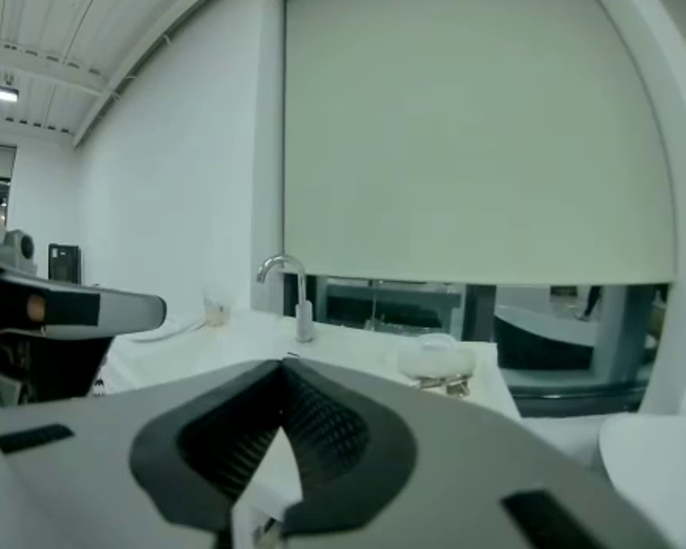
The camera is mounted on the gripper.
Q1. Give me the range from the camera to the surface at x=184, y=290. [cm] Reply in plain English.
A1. Along the camera's viewing axis, the surface at x=184, y=290 is 93.6 centimeters out.

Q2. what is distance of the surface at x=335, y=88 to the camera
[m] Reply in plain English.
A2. From the viewpoint of this photo, the surface at x=335, y=88 is 0.763 meters away.

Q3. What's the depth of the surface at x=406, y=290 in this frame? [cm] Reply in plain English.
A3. The depth of the surface at x=406, y=290 is 130.8 centimeters.

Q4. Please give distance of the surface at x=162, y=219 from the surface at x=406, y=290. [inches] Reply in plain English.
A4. The real-world distance between the surface at x=162, y=219 and the surface at x=406, y=290 is approximately 53.6 inches.

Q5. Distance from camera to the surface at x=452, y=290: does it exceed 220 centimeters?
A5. No

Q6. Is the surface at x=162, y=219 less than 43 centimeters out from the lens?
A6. No

